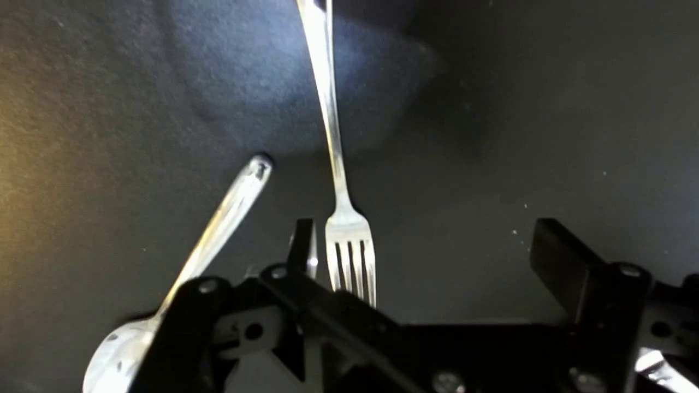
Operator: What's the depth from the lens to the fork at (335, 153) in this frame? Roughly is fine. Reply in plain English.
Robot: 19 centimetres or so.
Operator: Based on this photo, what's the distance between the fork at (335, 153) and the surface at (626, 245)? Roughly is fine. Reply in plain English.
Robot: The distance is about 17 centimetres.
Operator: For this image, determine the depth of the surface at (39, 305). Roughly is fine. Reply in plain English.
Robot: 23 centimetres, roughly.
